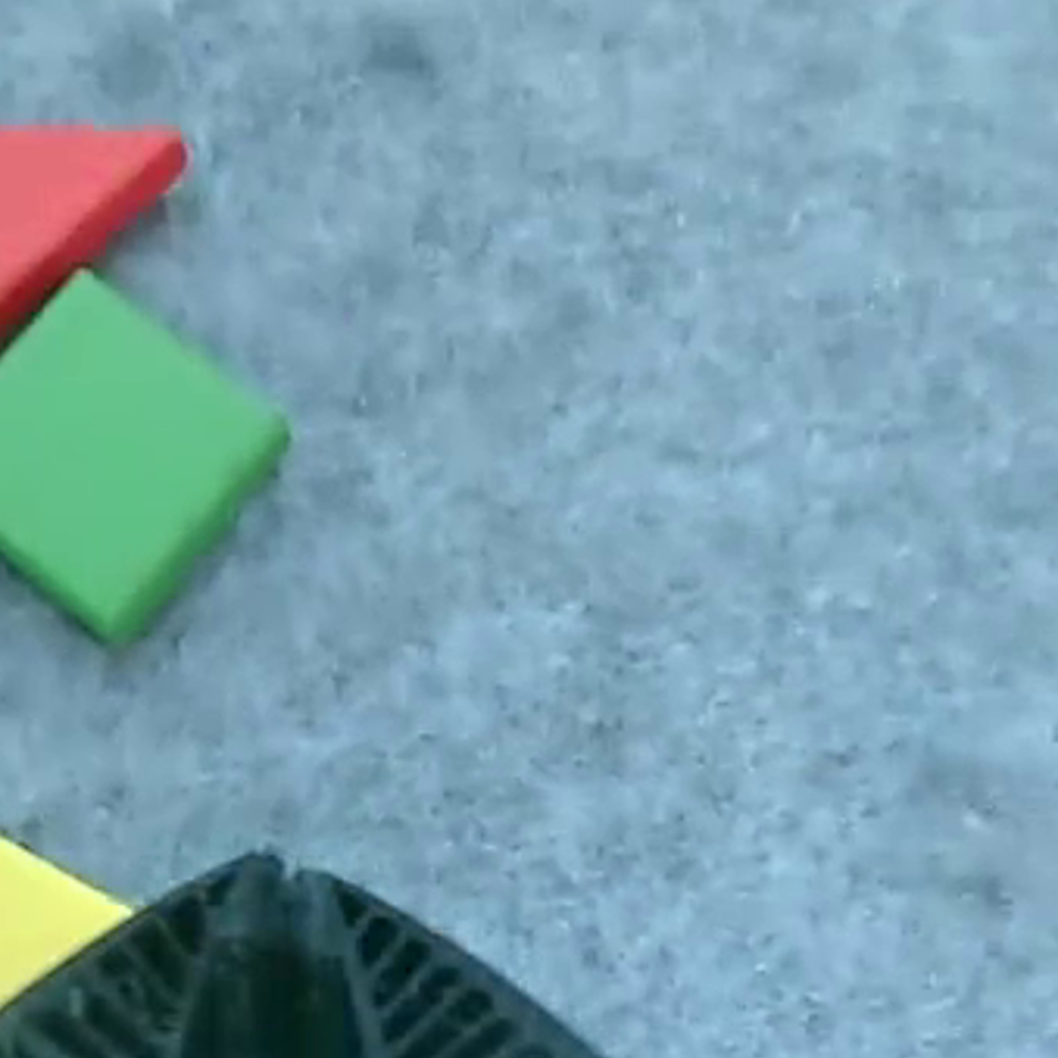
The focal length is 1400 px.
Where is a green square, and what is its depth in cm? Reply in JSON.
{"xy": [104, 450], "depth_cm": 17.8}
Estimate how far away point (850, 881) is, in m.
0.172
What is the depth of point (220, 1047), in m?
0.110
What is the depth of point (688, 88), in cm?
19.7
